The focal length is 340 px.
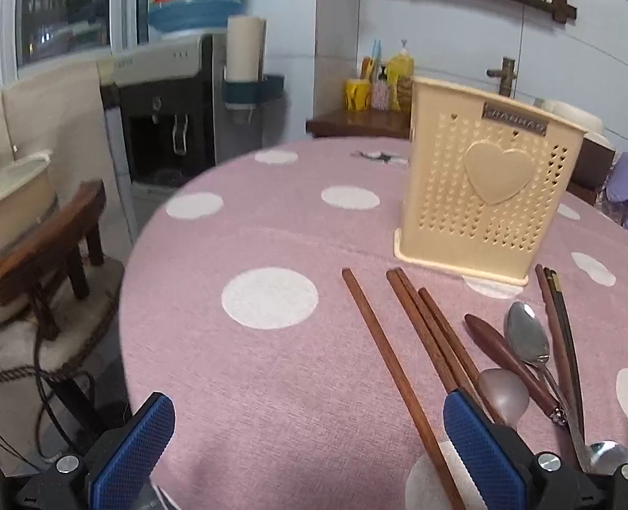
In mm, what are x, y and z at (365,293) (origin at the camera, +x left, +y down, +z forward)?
(-39, 29, 251)

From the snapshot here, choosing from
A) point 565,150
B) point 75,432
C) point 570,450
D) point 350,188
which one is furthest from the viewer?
point 75,432

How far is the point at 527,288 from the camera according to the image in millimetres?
266

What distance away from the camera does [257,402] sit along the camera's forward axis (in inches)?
6.62

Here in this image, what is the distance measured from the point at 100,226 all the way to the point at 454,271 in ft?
3.125

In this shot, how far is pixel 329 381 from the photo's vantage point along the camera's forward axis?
183mm

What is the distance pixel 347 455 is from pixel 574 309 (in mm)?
253

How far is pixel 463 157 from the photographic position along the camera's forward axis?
0.740 feet

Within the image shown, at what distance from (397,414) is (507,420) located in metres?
0.069

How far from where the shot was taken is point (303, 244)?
0.306 metres

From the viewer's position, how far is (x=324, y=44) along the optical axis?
848 mm

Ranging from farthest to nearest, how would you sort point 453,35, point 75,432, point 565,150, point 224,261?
1. point 453,35
2. point 75,432
3. point 224,261
4. point 565,150

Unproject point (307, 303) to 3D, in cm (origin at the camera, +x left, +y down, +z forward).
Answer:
(0.5, 3.5, 24.0)

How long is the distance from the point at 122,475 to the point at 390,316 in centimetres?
19.8

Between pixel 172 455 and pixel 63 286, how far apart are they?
401 millimetres

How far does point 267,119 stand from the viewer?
38.21 inches

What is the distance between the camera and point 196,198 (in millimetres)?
395

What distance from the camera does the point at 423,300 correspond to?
24.1 cm

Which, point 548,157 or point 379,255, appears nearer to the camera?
point 548,157

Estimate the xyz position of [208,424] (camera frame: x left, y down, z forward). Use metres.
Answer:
(0.056, 0.088, 0.154)

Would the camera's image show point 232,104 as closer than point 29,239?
No

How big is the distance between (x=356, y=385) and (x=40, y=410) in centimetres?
101.3
